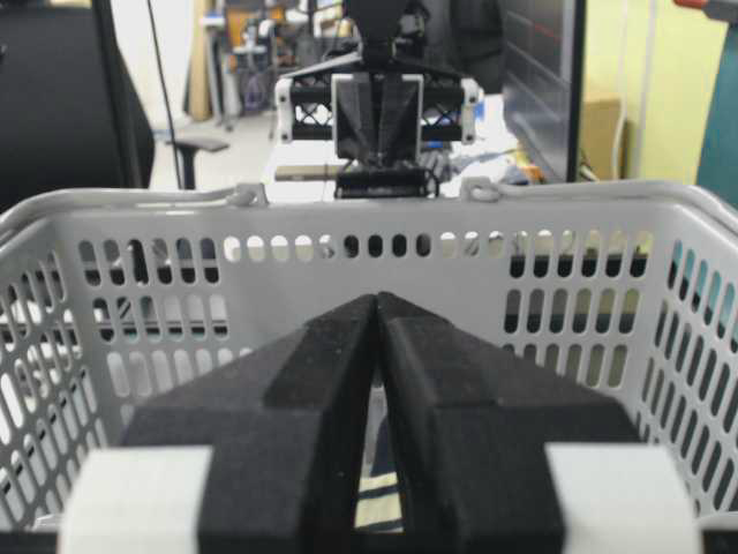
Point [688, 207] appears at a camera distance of 17 in.
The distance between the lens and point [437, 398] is 4 in.
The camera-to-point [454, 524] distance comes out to 3 in.
